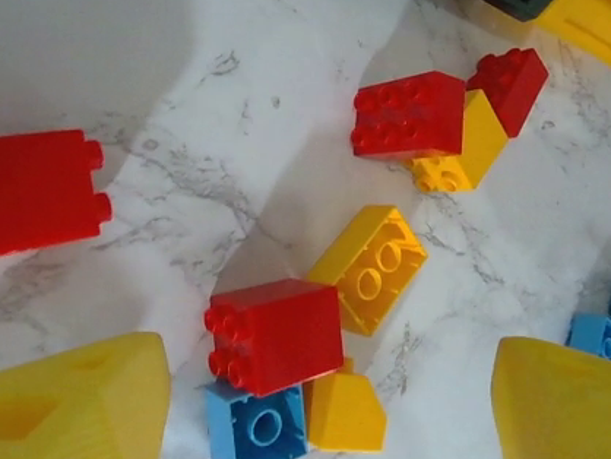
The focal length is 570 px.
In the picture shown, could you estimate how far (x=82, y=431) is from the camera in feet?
0.23

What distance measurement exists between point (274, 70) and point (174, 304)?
102 mm

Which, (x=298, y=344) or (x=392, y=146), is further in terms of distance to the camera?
(x=392, y=146)

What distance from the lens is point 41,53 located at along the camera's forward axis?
184 millimetres

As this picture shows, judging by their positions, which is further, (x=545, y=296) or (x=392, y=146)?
(x=545, y=296)

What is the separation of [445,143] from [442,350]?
0.400 feet

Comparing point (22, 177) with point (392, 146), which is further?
point (392, 146)

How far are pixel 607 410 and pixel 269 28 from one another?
0.20 meters

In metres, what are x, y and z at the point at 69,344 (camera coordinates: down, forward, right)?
(0.038, 0.194, -0.078)

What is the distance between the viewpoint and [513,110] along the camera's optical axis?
0.28m

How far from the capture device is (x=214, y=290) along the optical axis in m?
0.22

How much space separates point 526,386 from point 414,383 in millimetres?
217

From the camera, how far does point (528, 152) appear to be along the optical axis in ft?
1.11

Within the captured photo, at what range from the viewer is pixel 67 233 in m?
0.16

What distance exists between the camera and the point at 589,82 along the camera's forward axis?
38.0 centimetres

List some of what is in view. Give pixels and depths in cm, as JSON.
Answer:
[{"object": "red studded brick", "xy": [276, 335], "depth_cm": 20.4}]

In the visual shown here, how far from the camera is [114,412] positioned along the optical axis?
3.04 inches

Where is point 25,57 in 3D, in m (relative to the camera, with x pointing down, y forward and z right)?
(-0.055, 0.182, -0.090)
